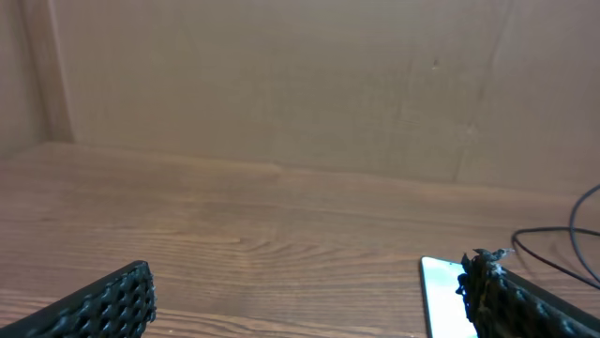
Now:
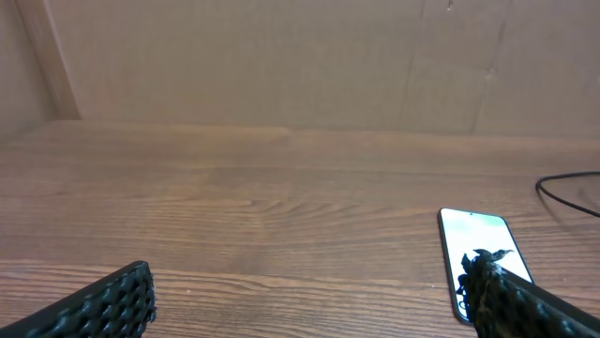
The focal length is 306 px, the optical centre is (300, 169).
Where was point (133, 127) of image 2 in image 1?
[126, 154]
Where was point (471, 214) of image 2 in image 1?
[450, 264]
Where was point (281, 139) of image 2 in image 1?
[272, 176]
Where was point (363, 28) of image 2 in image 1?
[355, 79]
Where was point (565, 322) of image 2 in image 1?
on the gripper
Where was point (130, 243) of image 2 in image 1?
hidden
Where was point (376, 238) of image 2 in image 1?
[359, 284]
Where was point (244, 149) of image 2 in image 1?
[235, 185]
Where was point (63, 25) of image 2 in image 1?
[70, 54]
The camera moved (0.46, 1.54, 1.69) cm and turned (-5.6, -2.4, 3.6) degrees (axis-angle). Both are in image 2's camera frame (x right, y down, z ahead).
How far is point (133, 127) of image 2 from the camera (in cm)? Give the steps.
In image 1: (126, 154)
Lens distortion: small
Corrected for the turn = (126, 154) rotated by (5.6, 2.4, -3.6) degrees = (140, 135)
Parallax in y = 135 - 127 = 8 px, too small to triangulate
Estimated depth ~ 60.8 cm
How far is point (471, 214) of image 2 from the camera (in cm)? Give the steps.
In image 1: (450, 264)
Lens distortion: small
Corrected for the turn = (450, 264) rotated by (5.6, 2.4, -3.6) degrees = (467, 224)
Parallax in y = 224 - 214 = 10 px
Pixels from centre = 224 - 169 = 55 px
Depth = (focal length * move down - pixels from centre * move ahead) / parallax = (306 * 1.54 - 55 * 1.69) / 10 = (471.24 - 92.95) / 10 = 378.29 / 10 = 37.8 cm
